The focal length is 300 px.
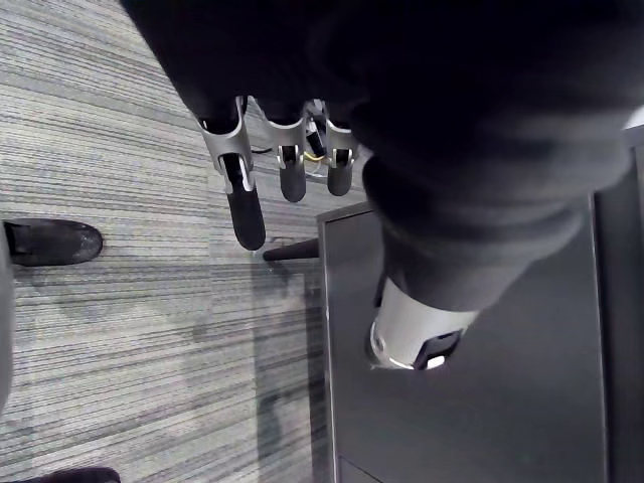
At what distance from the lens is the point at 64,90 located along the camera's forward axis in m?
0.46

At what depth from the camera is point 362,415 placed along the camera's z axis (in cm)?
41.1

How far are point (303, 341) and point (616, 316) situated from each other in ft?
1.93

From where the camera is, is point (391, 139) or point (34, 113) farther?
point (34, 113)

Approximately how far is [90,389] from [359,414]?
15.79 inches

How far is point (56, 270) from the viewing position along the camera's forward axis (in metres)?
0.44

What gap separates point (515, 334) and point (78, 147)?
636 millimetres

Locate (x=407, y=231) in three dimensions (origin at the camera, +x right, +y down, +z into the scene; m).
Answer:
(0.018, -0.004, 0.073)

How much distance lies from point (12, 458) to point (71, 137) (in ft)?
1.50

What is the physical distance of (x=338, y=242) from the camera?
44.6 centimetres

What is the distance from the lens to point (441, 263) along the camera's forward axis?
0.08 m

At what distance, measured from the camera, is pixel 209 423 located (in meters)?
0.56

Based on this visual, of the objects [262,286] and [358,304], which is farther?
[262,286]

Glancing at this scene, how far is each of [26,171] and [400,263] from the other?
57.6cm

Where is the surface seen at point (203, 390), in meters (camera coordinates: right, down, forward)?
(-0.232, 0.260, 0.556)

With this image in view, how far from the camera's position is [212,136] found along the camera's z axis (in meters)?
0.11

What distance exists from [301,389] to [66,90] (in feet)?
2.31

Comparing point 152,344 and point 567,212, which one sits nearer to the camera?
point 567,212

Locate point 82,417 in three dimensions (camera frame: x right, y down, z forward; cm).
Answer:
(-36.4, 24.6, 44.0)

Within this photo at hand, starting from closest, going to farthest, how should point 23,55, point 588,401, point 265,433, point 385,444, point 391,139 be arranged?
point 391,139 < point 588,401 < point 385,444 < point 23,55 < point 265,433

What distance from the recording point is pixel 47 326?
0.43m

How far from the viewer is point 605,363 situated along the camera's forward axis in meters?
0.23

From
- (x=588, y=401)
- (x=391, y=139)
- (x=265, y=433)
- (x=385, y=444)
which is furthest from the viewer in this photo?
(x=265, y=433)
